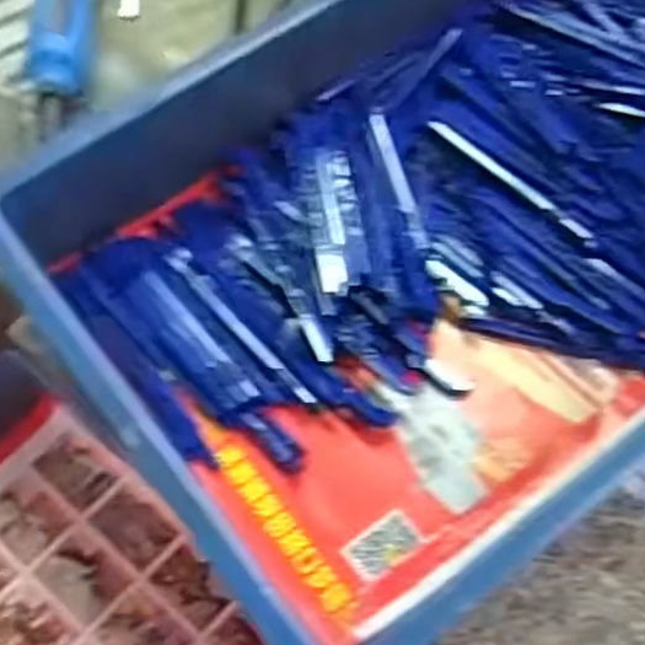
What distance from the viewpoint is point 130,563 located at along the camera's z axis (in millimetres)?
553

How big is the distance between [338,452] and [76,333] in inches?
5.39

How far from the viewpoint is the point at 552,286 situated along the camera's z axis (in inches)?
17.27

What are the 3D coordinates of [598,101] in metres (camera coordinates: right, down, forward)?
(0.153, -0.120, 0.466)

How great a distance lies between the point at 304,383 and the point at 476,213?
0.135 metres

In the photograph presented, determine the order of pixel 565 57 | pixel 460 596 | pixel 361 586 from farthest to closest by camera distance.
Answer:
pixel 565 57 → pixel 361 586 → pixel 460 596

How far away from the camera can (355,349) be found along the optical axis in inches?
16.44

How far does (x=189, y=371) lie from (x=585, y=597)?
0.224 m

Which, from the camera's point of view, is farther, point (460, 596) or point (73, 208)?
point (73, 208)

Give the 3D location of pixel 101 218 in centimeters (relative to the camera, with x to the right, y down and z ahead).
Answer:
(-11.5, -5.2, 45.1)

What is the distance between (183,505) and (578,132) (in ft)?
0.979

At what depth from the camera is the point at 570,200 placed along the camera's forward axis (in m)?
0.451

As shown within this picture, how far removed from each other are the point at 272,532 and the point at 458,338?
14.4cm

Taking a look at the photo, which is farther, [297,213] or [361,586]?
[297,213]

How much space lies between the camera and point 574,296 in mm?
434

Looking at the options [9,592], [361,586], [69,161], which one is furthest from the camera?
[9,592]

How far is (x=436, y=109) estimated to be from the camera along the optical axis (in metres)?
0.475

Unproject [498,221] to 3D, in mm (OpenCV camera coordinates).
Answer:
(96, -53, 449)

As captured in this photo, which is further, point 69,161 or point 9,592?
point 9,592

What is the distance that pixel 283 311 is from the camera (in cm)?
42.7

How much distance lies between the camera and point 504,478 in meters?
0.394

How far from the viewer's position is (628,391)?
16.60 inches

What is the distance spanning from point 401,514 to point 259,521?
6.9cm
